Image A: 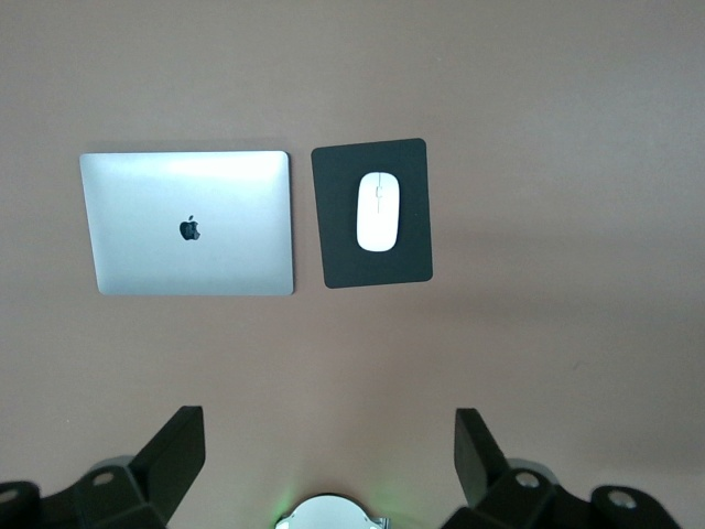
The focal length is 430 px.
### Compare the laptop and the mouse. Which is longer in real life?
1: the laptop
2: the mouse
1: the laptop

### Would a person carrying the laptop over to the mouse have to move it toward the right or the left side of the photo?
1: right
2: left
1: right

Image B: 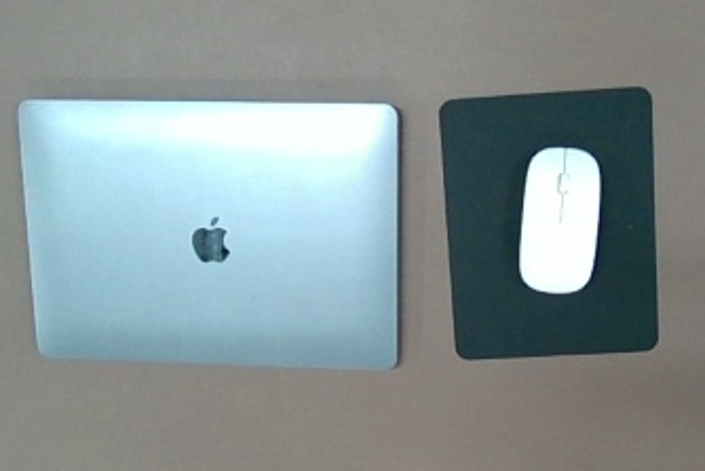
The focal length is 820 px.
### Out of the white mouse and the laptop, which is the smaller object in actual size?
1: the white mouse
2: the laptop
1: the white mouse

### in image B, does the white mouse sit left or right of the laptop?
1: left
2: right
2: right

